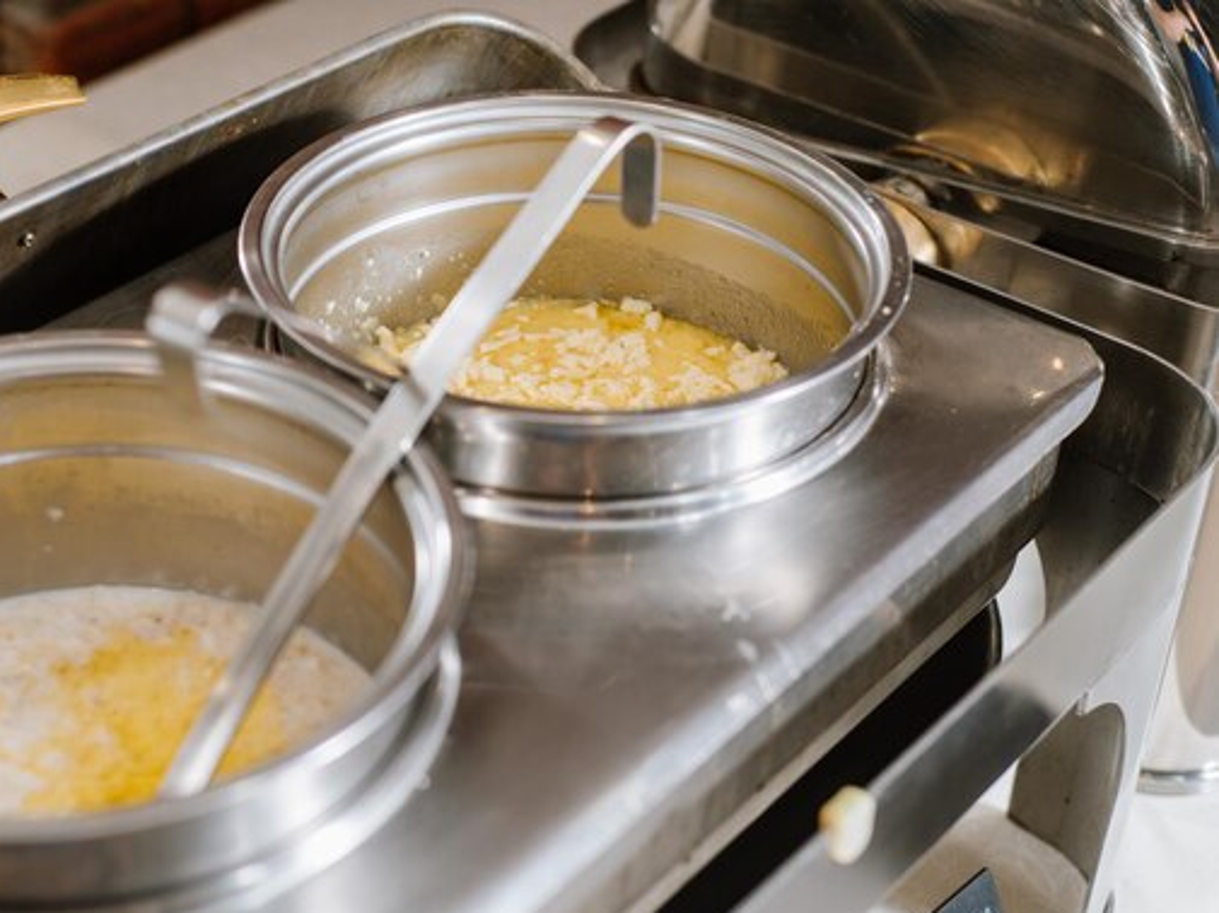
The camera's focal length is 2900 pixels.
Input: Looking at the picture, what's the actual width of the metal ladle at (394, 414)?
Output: 3.4 inches.
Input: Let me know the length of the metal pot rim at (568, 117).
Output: 9.3 inches.
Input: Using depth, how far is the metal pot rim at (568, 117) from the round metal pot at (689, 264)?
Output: 3.2 inches.
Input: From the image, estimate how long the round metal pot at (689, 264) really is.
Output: 9.4 inches.
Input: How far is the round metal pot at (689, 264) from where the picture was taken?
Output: 43.4 inches.
